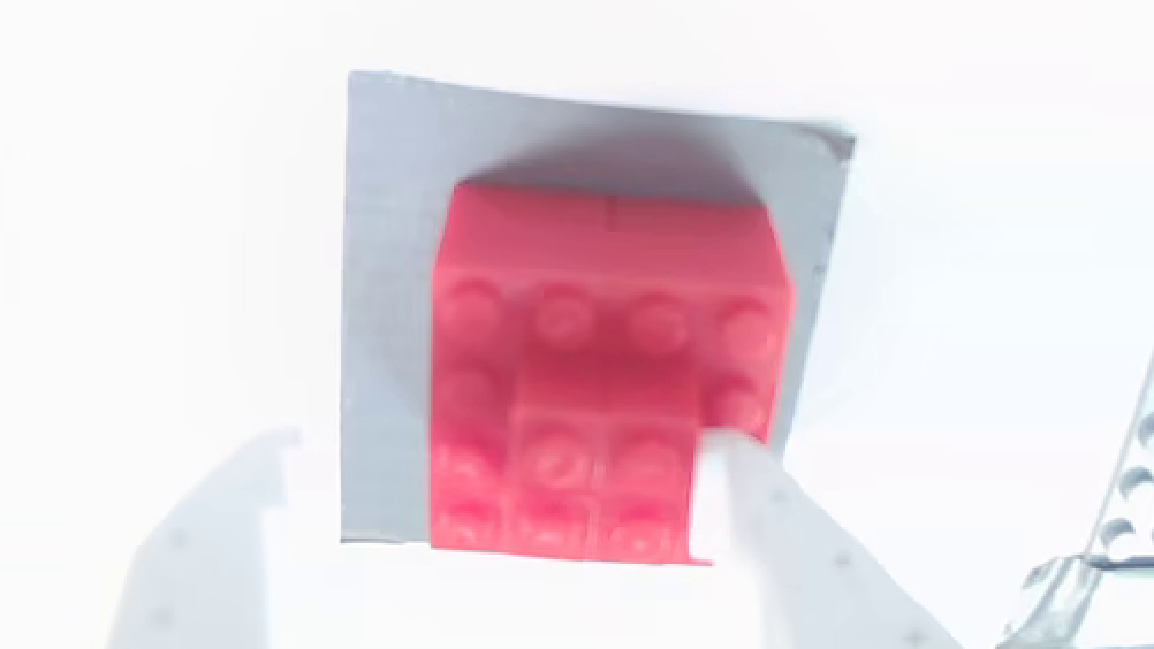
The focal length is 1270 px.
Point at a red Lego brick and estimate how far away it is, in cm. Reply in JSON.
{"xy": [604, 325], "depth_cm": 11.0}
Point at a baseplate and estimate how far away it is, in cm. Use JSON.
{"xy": [420, 136], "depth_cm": 12.6}
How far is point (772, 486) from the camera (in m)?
0.103
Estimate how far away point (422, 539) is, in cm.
14.7
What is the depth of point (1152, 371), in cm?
13.4
